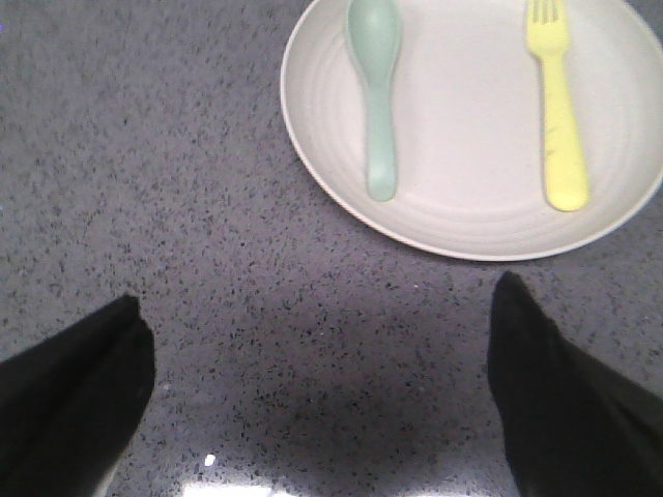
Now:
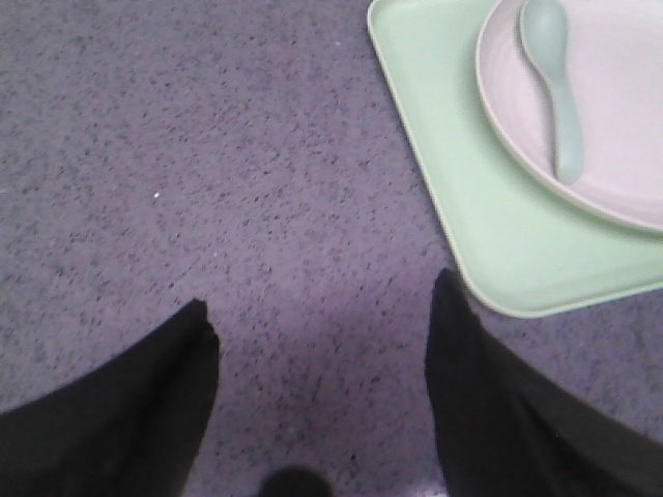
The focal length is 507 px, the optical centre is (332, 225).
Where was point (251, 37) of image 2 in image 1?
out of view
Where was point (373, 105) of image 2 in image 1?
out of view
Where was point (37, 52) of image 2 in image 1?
out of view
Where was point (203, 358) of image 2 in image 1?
on the gripper
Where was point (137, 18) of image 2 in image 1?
out of view
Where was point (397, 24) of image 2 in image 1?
out of view
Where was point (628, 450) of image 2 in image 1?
on the gripper
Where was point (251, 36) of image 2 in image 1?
out of view
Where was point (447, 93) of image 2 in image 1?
out of view
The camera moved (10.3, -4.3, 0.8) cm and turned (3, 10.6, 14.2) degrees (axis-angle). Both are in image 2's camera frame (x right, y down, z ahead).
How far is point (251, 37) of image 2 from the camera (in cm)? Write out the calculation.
Same point in image 1: out of view, so can't triangulate
Estimated depth ≈ 38.0 cm
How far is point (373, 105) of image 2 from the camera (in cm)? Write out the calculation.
Same point in image 1: out of view, so can't triangulate
Estimated depth ≈ 35.6 cm
